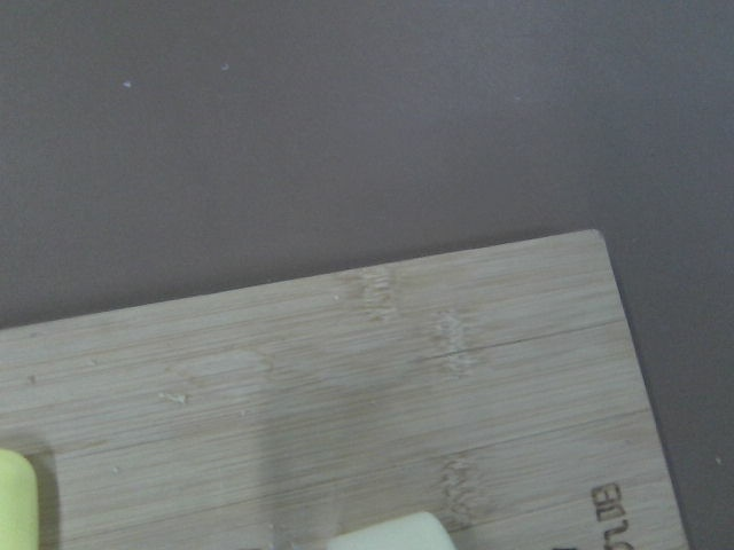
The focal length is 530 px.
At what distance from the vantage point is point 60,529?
6.05 inches

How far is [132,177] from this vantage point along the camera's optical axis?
0.635 ft

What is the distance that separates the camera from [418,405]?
17.3 centimetres

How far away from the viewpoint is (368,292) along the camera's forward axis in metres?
0.178

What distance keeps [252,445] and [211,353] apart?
0.031 metres

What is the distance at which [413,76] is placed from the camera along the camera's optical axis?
214 millimetres

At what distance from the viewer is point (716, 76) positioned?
231mm

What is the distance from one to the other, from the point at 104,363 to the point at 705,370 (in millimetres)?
216

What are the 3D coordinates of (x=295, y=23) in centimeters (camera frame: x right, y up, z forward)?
(-2.9, 10.1, 21.2)

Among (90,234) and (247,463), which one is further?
(90,234)

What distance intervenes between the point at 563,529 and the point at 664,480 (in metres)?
0.040

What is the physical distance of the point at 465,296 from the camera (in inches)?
7.15

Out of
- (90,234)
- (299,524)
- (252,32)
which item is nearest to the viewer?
(299,524)

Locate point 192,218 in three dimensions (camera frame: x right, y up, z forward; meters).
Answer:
(-0.063, 0.022, 0.193)

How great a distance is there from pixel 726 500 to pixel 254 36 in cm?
25.2

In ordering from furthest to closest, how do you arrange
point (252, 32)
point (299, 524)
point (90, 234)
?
point (252, 32) → point (90, 234) → point (299, 524)

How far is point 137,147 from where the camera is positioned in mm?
196

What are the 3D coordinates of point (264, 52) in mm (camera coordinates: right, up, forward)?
(-40, 88, 208)

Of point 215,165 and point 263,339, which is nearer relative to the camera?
point 263,339

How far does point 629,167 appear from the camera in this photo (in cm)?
21.8

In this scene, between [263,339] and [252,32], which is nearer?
[263,339]

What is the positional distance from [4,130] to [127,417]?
0.116 m

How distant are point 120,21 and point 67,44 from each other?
22mm
